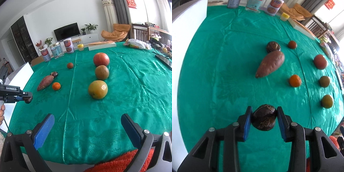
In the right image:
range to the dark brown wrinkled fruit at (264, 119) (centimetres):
9.9
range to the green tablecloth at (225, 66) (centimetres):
15.1
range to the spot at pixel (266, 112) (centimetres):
9.9
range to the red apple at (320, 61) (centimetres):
24.1
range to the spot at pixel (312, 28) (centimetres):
139.6
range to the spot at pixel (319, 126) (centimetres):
18.0
